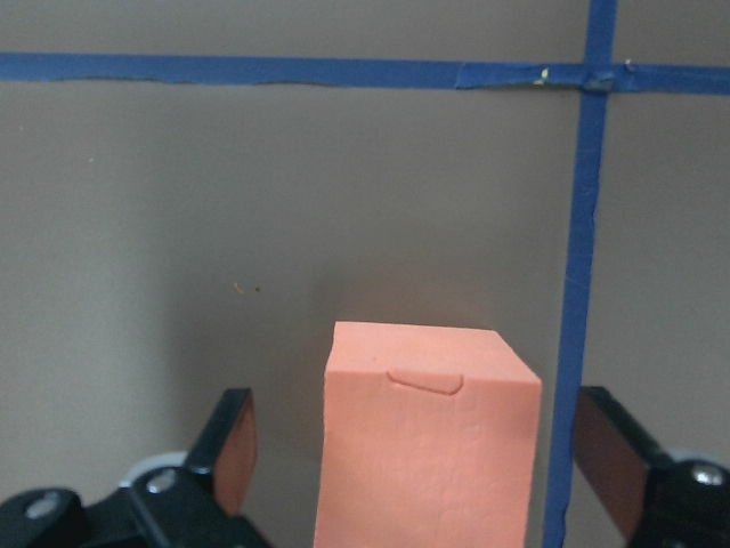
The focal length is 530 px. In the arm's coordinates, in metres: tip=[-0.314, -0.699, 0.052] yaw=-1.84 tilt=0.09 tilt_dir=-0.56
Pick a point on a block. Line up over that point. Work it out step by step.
Block: pixel (431, 408)
Spot straight below the gripper: (412, 401)
Offset right in the picture ~ 0.004 m
Offset up in the picture ~ 0.003 m
Picture right, in the arm's axes = (cos(yaw), sin(yaw)) = (cos(-1.84), sin(-1.84)) = (-0.266, -0.964)
Picture up, in the arm's axes = (-sin(yaw), cos(yaw)) = (0.964, -0.266)
Move = offset right * picture right + offset up * picture up = 0.004 * (-0.266, -0.964) + 0.003 * (0.964, -0.266) = (0.002, -0.005) m
Goal = tip + move = (-0.314, -0.699) + (0.002, -0.005) = (-0.312, -0.704) m
Distance to move = sqrt(0.002**2 + (-0.005)**2) = 0.005 m
Lined up already (within 0.02 m)? 0.005 < 0.02, so yes
